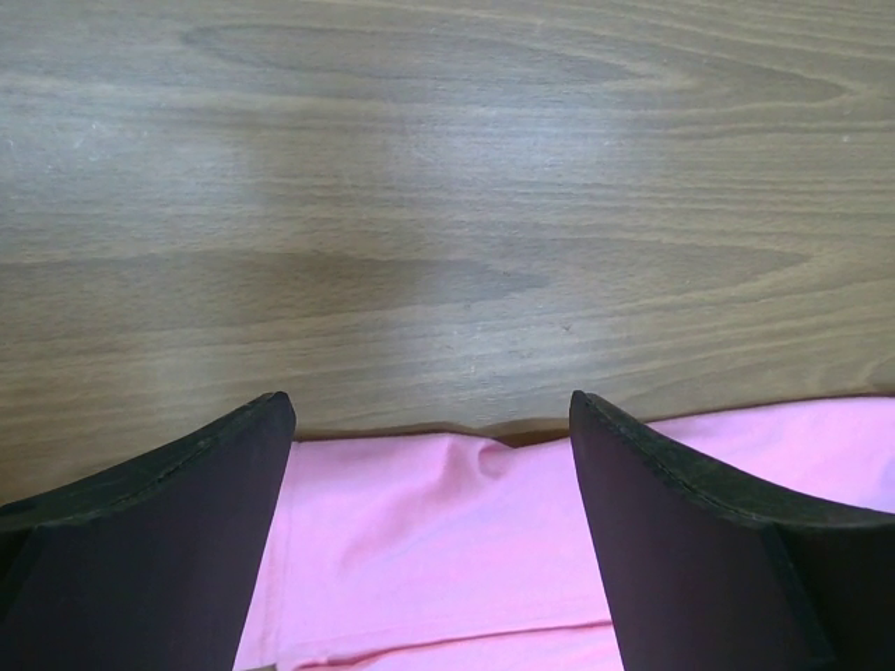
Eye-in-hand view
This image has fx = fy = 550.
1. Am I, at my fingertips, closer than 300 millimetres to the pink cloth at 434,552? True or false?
True
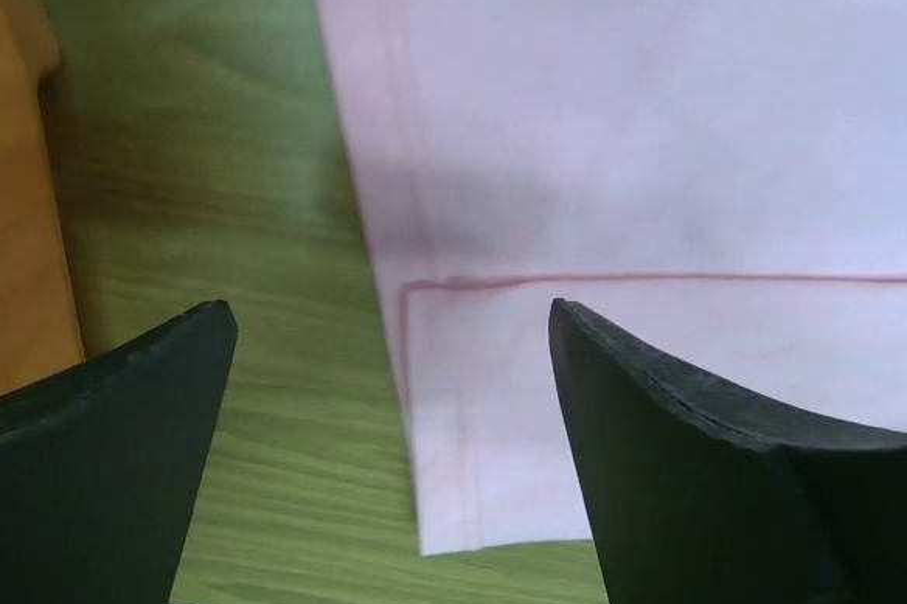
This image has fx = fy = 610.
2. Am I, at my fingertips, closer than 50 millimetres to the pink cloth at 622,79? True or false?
False
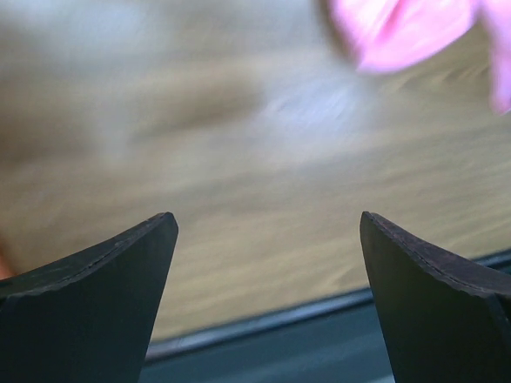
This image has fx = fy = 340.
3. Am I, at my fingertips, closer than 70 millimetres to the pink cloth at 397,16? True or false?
False
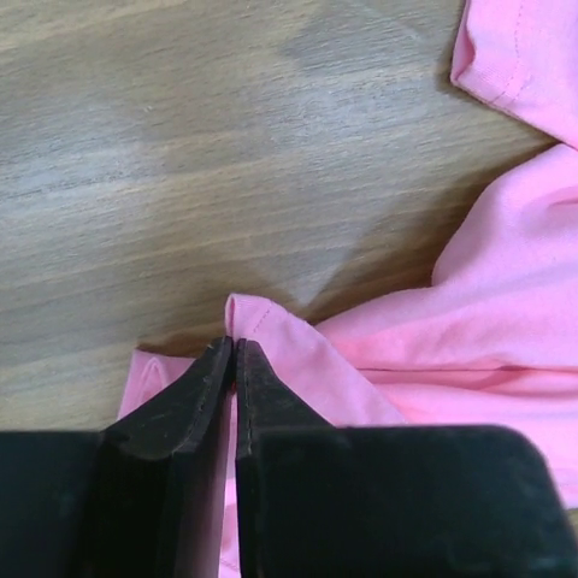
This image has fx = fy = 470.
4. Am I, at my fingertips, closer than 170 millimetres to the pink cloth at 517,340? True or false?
True
